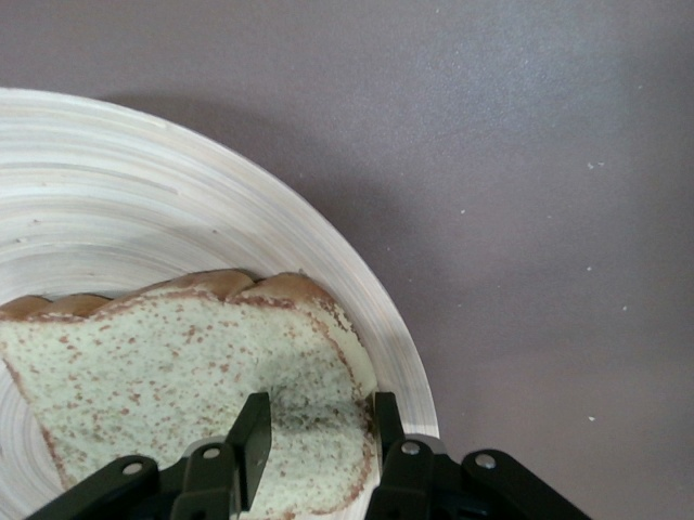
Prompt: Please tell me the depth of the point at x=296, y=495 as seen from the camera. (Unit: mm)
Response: About 169 mm.

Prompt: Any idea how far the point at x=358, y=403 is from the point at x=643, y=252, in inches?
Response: ~5.8 in

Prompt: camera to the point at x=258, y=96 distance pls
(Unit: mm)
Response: It's about 174 mm away.

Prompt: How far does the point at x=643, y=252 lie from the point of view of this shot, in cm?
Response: 19.2 cm or so.

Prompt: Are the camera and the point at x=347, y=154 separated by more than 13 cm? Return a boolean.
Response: true

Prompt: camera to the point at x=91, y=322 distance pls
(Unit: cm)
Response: 15.2 cm from the camera.

